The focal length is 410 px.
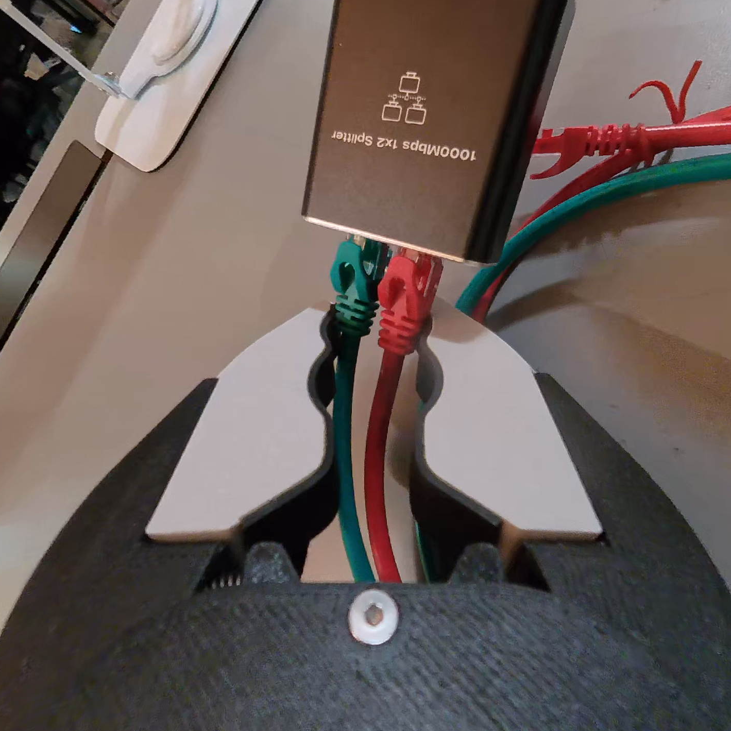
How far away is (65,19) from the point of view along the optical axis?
2962 millimetres

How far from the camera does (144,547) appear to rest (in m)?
0.065

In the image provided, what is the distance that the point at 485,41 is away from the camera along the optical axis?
80 millimetres

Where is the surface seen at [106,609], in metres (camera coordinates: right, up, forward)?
(-0.034, -0.031, 0.059)

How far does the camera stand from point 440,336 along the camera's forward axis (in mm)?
106

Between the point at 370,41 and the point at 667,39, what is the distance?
0.109m

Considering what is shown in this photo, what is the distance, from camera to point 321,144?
10.3 centimetres

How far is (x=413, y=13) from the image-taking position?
8.6 cm

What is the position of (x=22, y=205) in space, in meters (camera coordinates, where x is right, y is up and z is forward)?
(-0.372, 0.179, 0.456)

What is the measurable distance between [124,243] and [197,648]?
0.323 meters

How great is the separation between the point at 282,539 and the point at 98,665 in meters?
0.028

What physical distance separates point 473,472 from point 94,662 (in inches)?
2.21

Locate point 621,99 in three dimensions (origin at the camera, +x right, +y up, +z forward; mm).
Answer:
(87, 91, 130)

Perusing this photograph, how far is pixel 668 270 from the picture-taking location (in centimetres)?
11.5

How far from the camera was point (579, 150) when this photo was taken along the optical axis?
0.117 m

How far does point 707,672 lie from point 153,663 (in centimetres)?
6.4

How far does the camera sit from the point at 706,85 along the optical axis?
0.384 feet
